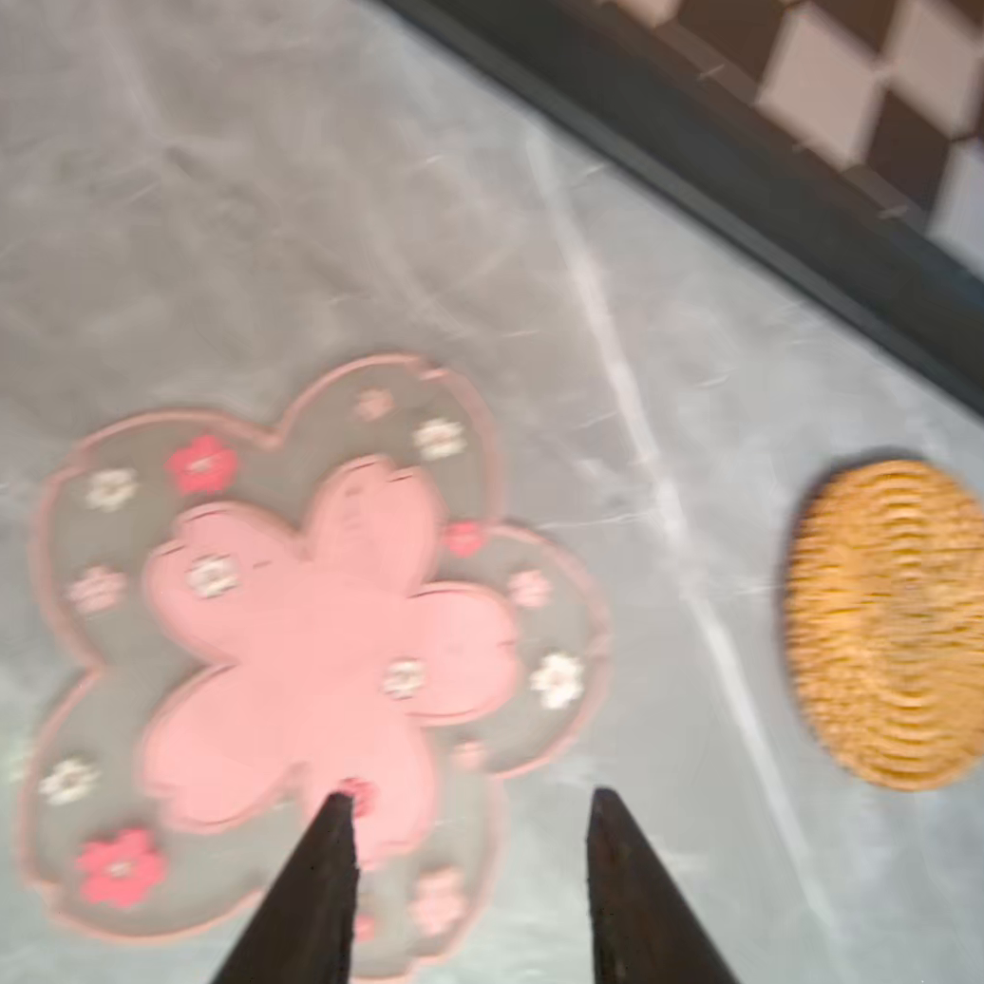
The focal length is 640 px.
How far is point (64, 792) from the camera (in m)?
0.15
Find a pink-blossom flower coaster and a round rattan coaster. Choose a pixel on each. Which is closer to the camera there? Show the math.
Pink-blossom flower coaster: pixel (309, 615), depth ≈ 17.1 cm
Round rattan coaster: pixel (904, 619), depth ≈ 22.7 cm
Comparison: 17.1 < 22.7
Answer: pink-blossom flower coaster
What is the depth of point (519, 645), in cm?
18.7
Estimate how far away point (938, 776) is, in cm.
22.3
